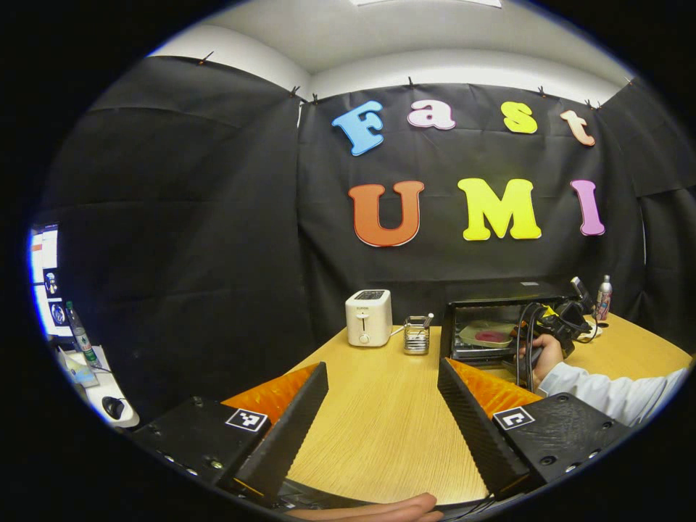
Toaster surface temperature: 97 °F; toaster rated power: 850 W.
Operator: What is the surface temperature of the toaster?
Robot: The toaster's surface temperature is 97 °F.
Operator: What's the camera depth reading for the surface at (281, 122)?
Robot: approx. 33.0 inches
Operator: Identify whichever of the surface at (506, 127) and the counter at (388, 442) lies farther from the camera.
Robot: the surface at (506, 127)
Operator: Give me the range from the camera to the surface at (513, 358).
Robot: approx. 14.7 inches
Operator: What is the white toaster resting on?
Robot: The white toaster is on the wooden table.
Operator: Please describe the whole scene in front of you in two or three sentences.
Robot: A light wooden table stands in front of black curtains, with colourful letters spelling "Fast UMI" hung on them. On the table are a white toaster, a small metal holder, a dark box-like appliance and a bottle at the back right. A person's hand reaches in from the right holding a black device, and another hand is partly visible at the bottom.
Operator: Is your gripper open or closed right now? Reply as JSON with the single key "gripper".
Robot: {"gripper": "open"}
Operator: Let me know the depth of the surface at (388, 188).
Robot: approx. 35.3 inches
